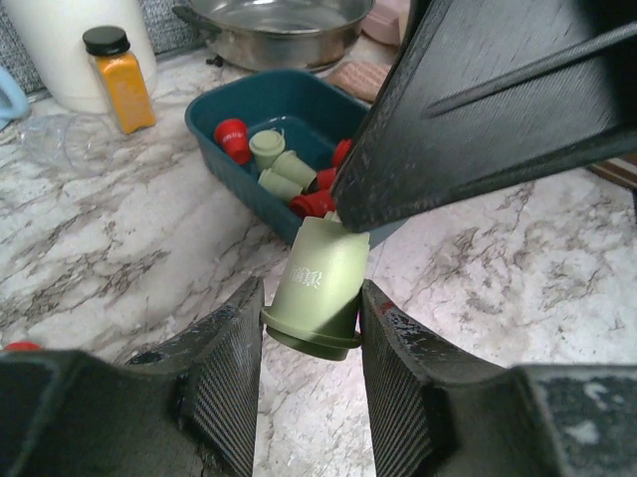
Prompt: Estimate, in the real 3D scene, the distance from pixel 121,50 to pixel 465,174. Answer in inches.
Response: 16.7 in

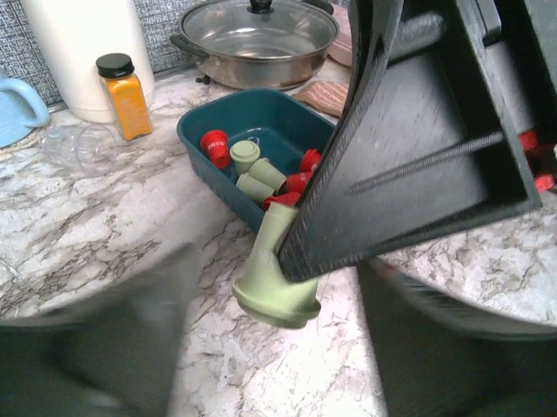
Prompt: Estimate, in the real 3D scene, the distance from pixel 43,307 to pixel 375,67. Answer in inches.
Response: 14.0 in

